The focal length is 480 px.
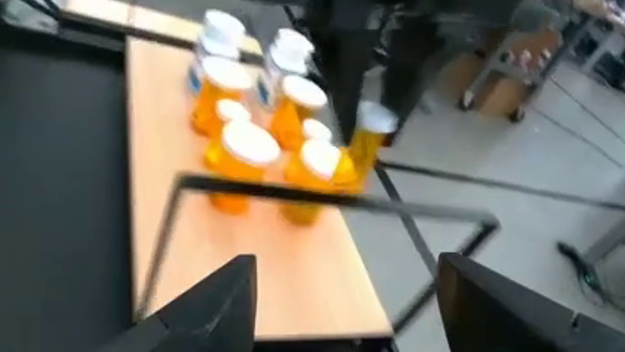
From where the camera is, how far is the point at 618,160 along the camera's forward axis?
4.052 meters

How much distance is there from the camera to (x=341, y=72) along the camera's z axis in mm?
261

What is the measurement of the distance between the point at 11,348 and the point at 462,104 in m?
3.512

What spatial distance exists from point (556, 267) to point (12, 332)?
253.1 cm

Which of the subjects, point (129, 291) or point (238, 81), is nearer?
point (129, 291)

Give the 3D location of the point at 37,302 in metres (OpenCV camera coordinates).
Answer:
(-0.191, 0.088, 0.320)

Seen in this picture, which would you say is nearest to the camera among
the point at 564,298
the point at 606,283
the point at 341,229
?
the point at 341,229

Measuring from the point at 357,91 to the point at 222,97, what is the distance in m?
0.210

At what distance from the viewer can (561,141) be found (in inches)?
150.85

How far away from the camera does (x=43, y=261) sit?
13.60 inches

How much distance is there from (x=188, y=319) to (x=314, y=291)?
1.023ft

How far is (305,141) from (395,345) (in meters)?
0.195

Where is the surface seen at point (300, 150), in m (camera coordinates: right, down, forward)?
(-0.012, -0.023, 0.431)

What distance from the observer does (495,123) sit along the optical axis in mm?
3558

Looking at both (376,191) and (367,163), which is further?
(376,191)

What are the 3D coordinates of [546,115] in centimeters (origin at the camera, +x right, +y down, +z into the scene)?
(201.5, -52.2, 414.6)

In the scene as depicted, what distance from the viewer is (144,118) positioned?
0.452m

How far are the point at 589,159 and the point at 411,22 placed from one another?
13.506ft

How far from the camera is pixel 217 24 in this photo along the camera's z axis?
0.487 meters

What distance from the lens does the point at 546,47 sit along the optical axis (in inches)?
133.25

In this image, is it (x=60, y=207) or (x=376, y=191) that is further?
(x=376, y=191)

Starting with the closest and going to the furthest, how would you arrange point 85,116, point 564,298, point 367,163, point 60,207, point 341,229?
1. point 367,163
2. point 60,207
3. point 341,229
4. point 85,116
5. point 564,298

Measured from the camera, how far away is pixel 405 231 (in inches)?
81.29
